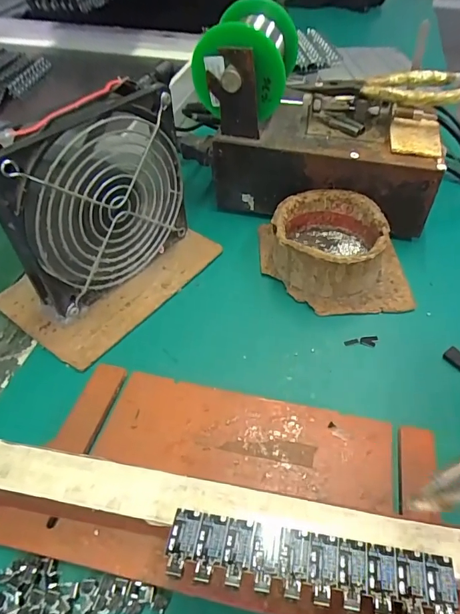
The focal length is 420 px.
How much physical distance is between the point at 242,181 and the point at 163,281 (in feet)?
0.357

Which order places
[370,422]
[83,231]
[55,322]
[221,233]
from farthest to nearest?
[221,233], [55,322], [83,231], [370,422]

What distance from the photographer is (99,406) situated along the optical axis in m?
0.246

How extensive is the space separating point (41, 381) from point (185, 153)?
0.214m

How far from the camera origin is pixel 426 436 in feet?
0.741

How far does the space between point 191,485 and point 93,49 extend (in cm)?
74.5

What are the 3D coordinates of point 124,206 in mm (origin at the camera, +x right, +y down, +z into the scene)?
(-68, -66, 278)

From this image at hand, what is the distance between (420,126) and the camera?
1.064ft

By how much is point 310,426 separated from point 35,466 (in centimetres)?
13.6

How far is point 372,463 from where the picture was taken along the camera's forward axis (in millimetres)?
218

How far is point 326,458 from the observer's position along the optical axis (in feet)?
0.723

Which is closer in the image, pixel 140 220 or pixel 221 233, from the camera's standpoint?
pixel 140 220

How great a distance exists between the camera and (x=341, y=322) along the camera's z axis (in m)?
0.289

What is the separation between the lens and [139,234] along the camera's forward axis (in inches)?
11.84

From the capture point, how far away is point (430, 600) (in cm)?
15.0

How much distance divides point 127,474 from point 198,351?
0.102 meters

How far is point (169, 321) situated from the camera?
293mm

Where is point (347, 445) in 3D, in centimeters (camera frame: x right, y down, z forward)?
(6.4, 7.5, 22.5)

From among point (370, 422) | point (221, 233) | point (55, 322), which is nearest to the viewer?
point (370, 422)

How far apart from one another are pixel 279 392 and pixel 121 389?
0.094 metres

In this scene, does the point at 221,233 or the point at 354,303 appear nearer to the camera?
the point at 354,303

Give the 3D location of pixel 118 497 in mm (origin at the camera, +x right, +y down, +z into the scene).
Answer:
(-46, 80, 181)

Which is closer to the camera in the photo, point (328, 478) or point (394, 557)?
point (394, 557)
